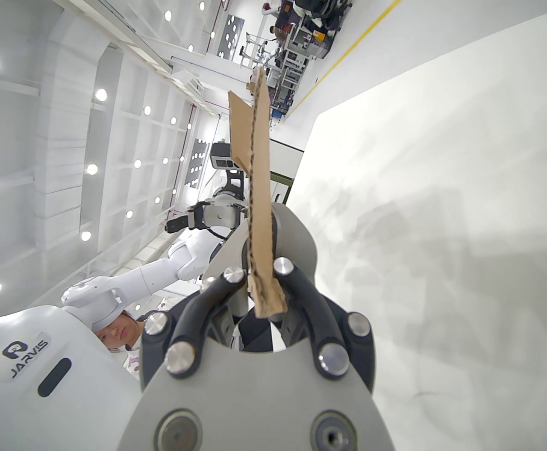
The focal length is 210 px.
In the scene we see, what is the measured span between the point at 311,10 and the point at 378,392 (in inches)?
145.35

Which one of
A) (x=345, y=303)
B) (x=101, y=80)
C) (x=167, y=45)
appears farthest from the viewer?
(x=167, y=45)

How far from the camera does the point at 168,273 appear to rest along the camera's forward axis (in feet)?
1.967

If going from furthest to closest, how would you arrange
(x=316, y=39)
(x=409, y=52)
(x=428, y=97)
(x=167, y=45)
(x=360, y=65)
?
(x=167, y=45), (x=316, y=39), (x=360, y=65), (x=409, y=52), (x=428, y=97)

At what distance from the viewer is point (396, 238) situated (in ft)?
0.710

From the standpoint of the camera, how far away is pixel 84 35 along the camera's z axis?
2.804m

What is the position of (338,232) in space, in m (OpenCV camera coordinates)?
(0.117, 0.032, 0.342)

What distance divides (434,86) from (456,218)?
15.8 centimetres

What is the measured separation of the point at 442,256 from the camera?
6.33 inches

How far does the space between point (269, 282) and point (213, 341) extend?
0.031 metres

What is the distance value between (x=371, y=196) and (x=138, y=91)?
18.297ft

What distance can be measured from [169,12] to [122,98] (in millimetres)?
1925

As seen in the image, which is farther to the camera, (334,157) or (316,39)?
(316,39)

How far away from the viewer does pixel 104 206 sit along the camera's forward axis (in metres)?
4.612

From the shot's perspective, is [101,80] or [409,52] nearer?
[409,52]

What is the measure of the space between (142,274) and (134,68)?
5.088 metres

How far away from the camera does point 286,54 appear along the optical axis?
3812 mm

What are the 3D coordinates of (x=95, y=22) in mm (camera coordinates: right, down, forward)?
(-2583, -2837, 2691)

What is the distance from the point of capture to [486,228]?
133 millimetres

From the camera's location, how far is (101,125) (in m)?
3.941

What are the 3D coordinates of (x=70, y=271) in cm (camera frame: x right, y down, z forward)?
(-429.9, 127.9, 414.6)

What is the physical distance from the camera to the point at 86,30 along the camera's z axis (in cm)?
278.6

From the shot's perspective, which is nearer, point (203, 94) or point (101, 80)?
point (101, 80)
